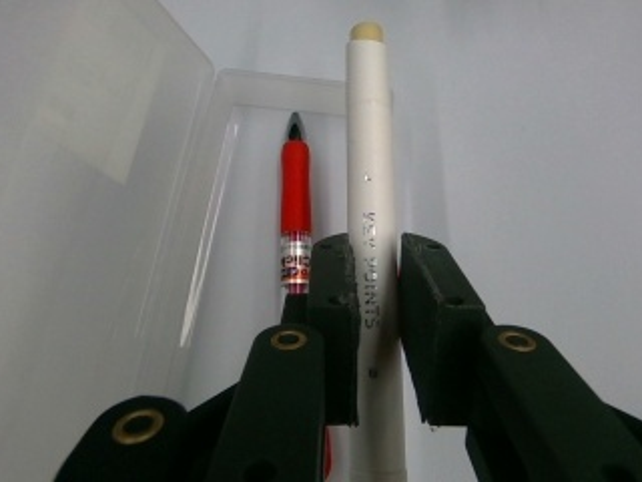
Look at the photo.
| viewer distance to the spot at pixel (187, 326) | 161 mm |
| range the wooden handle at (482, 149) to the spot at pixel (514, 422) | not in frame |
| dist the spot at pixel (420, 239) to the spot at pixel (512, 306) | 90 mm |
| red pen position in the image | (297, 197) |
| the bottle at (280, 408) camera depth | not in frame |
| sensor-to-white pen at (372, 151) distance | 98 mm |
